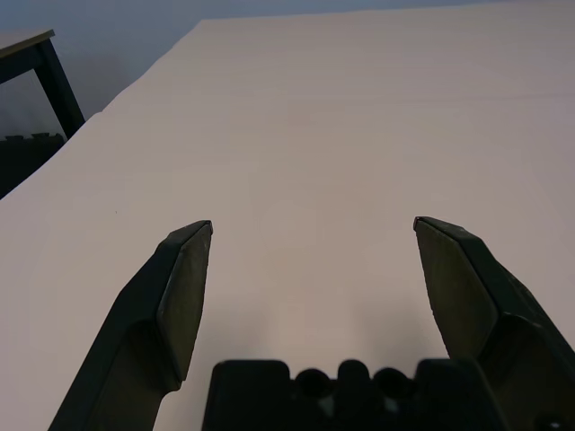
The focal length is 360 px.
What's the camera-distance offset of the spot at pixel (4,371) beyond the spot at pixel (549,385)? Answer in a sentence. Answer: The distance from the camera to the spot at pixel (4,371) minus the distance to the spot at pixel (549,385) comes out to 8.6 cm.
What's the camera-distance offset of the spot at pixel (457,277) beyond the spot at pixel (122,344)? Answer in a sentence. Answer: The distance from the camera to the spot at pixel (457,277) minus the distance to the spot at pixel (122,344) comes out to 2.9 cm.
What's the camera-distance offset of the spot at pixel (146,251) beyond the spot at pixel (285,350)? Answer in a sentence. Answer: The distance from the camera to the spot at pixel (146,251) minus the distance to the spot at pixel (285,350) comes out to 5.5 cm.
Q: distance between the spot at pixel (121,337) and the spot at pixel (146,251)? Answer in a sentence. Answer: The spot at pixel (146,251) lies at a distance from the spot at pixel (121,337) of about 15.1 cm.
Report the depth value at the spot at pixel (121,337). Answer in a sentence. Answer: The picture puts the spot at pixel (121,337) at a depth of 6.9 cm.
